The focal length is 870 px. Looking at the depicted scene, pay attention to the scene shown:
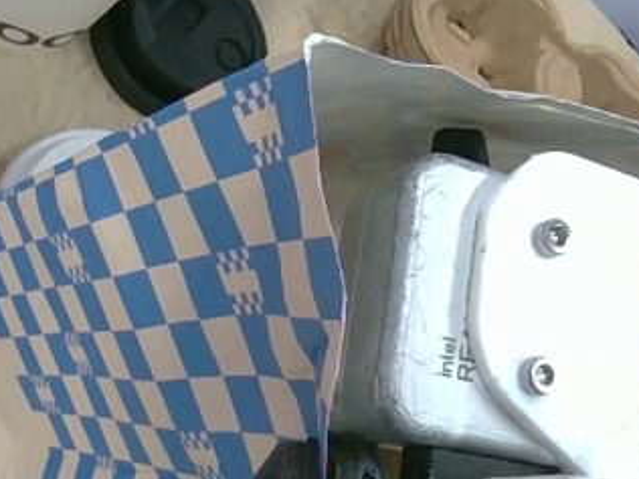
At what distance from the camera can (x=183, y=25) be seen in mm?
434

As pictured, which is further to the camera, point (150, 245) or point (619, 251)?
point (150, 245)

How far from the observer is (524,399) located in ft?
0.401

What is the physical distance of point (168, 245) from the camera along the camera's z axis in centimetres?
15.9

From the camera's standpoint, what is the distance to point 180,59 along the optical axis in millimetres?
426

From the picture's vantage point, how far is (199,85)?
0.428 metres

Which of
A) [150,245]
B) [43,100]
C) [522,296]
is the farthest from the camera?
[43,100]

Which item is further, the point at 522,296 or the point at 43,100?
the point at 43,100

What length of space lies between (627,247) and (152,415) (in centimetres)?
11.0

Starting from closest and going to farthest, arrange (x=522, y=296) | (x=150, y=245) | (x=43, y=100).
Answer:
(x=522, y=296) → (x=150, y=245) → (x=43, y=100)

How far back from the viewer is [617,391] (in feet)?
0.417

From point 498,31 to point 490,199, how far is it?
1.410 feet

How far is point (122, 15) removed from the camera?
1.368 ft

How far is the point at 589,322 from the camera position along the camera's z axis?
0.128 metres

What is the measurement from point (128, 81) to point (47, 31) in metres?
0.050

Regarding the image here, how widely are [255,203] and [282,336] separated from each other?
2.2 cm

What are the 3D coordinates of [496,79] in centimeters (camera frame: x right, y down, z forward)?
(10.7, -9.6, 52.8)

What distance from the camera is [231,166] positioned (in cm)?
13.9

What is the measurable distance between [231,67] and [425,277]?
1.096 ft

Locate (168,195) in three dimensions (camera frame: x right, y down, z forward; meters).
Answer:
(-0.026, -0.007, 0.155)

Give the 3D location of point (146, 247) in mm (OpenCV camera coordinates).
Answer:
(-32, 2, 166)

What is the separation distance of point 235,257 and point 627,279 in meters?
0.062
